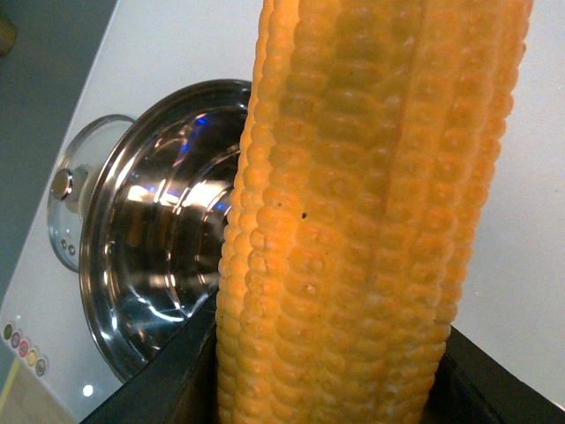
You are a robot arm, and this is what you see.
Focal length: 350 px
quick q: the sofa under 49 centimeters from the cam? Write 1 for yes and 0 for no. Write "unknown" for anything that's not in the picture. unknown
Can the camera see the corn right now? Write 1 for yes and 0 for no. 1
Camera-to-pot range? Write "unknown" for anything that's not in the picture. 35 centimeters.
